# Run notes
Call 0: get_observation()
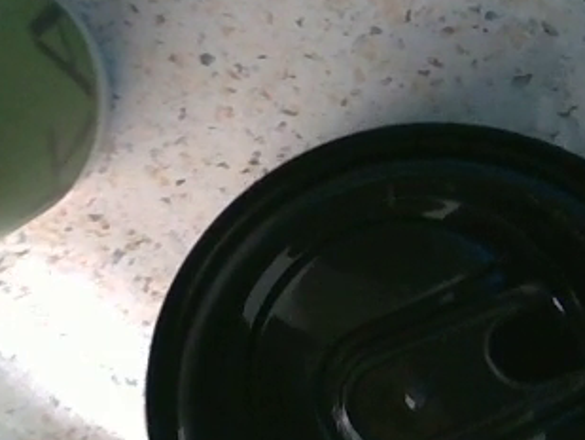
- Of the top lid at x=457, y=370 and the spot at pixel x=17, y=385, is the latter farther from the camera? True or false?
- True
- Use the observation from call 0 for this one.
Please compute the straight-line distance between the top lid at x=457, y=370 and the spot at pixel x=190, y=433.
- Roughly 0.043 m.
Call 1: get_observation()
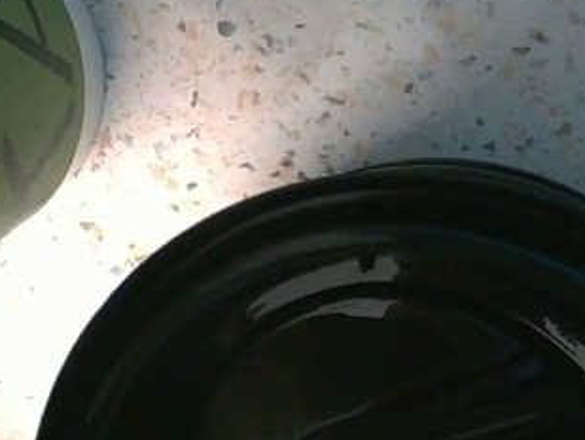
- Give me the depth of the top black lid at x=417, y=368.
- Estimated at 0.097 m.
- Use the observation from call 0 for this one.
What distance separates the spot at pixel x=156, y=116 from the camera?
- Roughly 0.186 m.
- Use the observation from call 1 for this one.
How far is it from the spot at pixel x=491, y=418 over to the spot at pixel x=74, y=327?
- Just about 0.099 m.
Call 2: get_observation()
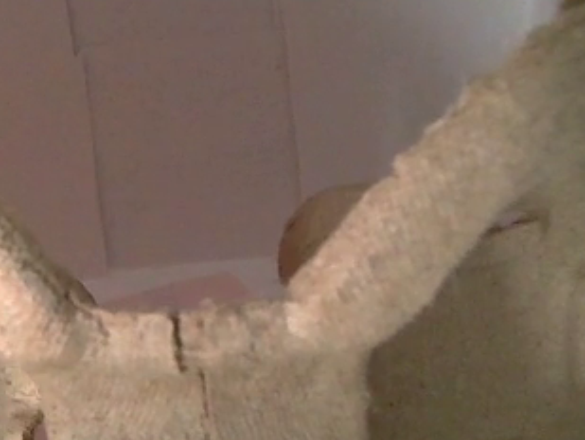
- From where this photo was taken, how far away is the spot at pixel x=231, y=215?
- 0.232 m.
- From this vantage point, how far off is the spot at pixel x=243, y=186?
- Roughly 0.230 m from the viewpoint.
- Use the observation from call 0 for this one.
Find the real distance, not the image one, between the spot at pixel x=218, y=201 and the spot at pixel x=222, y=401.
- My estimate is 0.077 m.
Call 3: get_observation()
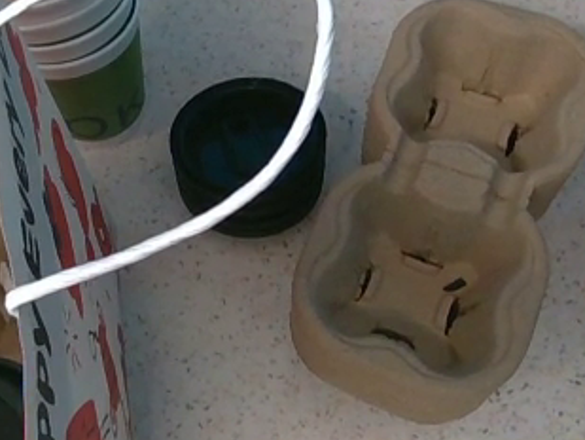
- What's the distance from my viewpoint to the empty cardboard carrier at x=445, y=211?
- Somewhere near 0.369 m.
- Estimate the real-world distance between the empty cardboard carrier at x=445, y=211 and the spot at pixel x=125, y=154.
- approx 0.220 m
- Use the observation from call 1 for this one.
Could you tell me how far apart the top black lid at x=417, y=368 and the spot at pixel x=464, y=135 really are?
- approx 0.053 m
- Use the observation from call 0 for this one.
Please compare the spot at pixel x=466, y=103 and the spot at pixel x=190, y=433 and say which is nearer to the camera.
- The spot at pixel x=190, y=433 is closest.
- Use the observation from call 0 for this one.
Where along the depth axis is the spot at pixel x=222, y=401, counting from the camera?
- Its depth is about 0.120 m.
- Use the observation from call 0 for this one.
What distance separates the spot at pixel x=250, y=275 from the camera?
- The spot at pixel x=250, y=275 sits about 0.121 m away.
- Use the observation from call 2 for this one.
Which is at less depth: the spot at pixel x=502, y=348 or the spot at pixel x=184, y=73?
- The spot at pixel x=502, y=348 is closest.
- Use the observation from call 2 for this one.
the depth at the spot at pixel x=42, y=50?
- Looks like 0.214 m.
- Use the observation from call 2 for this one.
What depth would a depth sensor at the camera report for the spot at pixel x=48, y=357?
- Its depth is about 0.061 m.
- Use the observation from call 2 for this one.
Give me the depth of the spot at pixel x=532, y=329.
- The depth is 0.119 m.
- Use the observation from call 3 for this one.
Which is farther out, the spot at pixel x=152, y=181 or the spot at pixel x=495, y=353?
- The spot at pixel x=152, y=181 is the more distant one.
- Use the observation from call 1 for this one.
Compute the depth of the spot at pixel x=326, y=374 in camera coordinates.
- Maybe 0.097 m.
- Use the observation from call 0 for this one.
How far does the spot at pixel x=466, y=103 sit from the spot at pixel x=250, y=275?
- Best guess: 0.078 m.
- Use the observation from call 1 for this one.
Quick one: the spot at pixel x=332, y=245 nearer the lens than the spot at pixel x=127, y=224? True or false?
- True
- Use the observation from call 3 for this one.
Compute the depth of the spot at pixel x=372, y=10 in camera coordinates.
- 0.538 m, roughly.
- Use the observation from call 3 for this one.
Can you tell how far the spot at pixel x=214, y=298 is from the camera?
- It's 0.446 m away.
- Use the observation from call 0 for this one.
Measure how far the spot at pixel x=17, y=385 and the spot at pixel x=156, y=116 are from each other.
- Looks like 0.091 m.
